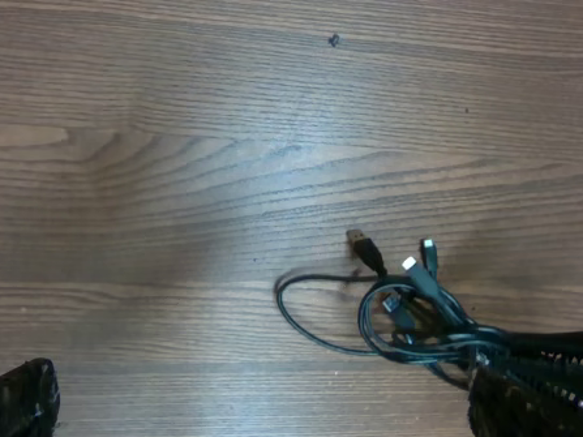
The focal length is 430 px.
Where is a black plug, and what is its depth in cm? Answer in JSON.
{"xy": [364, 247], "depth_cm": 37.9}
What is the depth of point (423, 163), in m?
0.381
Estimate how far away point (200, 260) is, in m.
0.359
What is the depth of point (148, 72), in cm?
33.5
